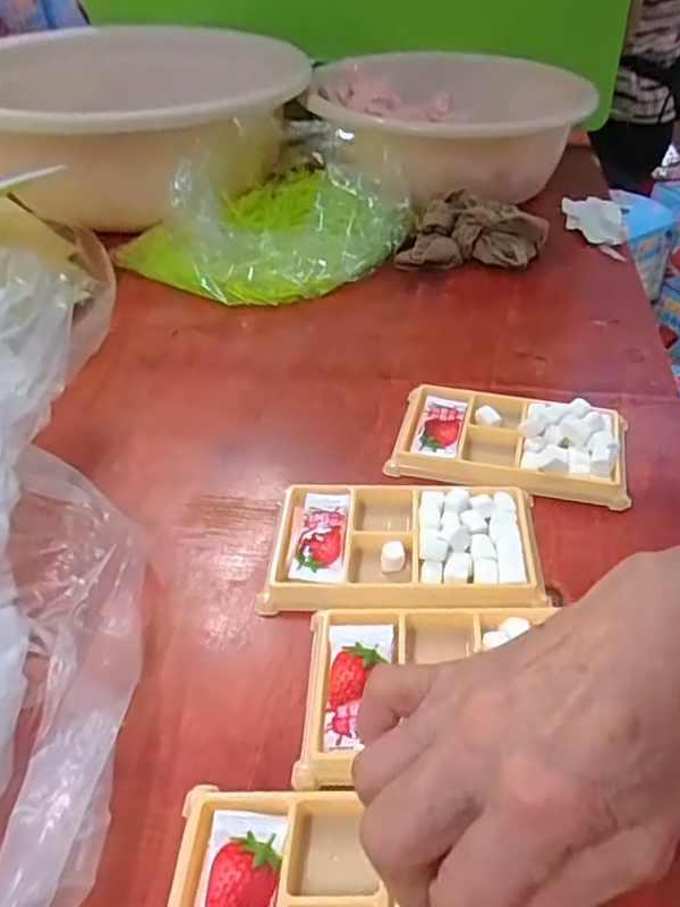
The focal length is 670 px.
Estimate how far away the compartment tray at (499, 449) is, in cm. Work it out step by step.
Opposite edges: (397, 432), (627, 468)
True span ≈ 13.9 cm
Apparent span = √((627 - 397)² + (468 - 432)²) = 233 px
Depth = focal length · true span / apparent span = 670 · 13.9 / 233 = 40.0 cm
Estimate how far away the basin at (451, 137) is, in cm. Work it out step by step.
Opposite edges: (304, 99), (598, 104)
True span ≈ 30.1 cm
Apparent span = √((598 - 304)² + (104 - 99)²) = 294 px
Depth = focal length · true span / apparent span = 670 · 30.1 / 294 = 68.6 cm
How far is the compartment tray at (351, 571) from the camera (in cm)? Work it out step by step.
Opposite edges: (271, 553), (537, 543)
True span ≈ 13.7 cm
Apparent span = √((537 - 271)² + (553 - 543)²) = 266 px
Depth = focal length · true span / apparent span = 670 · 13.7 / 266 = 34.5 cm
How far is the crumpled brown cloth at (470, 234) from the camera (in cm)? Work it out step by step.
Opposite edges: (414, 229), (548, 230)
True span ≈ 11.6 cm
Apparent span = √((548 - 414)² + (230 - 229)²) = 134 px
Depth = focal length · true span / apparent span = 670 · 11.6 / 134 = 58.0 cm
